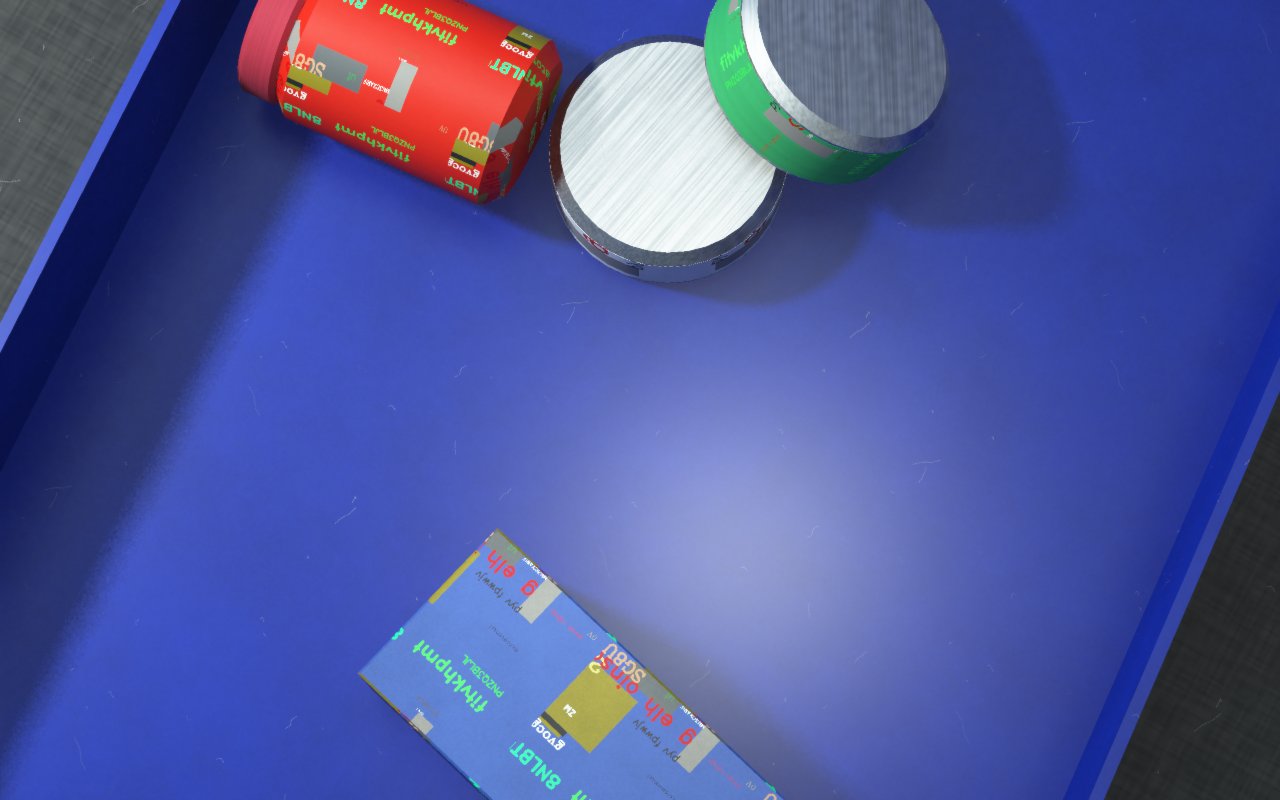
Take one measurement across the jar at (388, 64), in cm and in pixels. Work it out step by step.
Real size ≈ 11.0 cm
Edges: (256, 5), (540, 133)
Size in the image = sqrt((540 - 256)^2 + (133 - 5)^2) = 312 px
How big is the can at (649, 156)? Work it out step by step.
Real size ≈ 8.7 cm
Edges: (591, 63), (720, 270)
Size in the image = sqrt((720 - 591)^2 + (270 - 63)^2) = 244 px
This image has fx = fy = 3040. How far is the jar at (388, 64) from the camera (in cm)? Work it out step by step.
Distance = focal length * real size / size in the image = 3040 * 11.0 / 312 = 107.2 cm
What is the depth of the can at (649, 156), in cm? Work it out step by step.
Distance = focal length * real size / size in the image = 3040 * 8.7 / 244 = 108.4 cm
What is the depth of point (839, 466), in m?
1.09
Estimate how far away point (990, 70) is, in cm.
111.5
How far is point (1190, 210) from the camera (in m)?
1.11
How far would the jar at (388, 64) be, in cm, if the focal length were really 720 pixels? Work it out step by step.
Distance = focal length * real size / size in the image = 720 * 11.0 / 312 = 25.4 cm
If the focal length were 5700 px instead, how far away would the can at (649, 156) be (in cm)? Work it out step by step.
Distance = focal length * real size / size in the image = 5700 * 8.7 / 244 = 203.2 cm
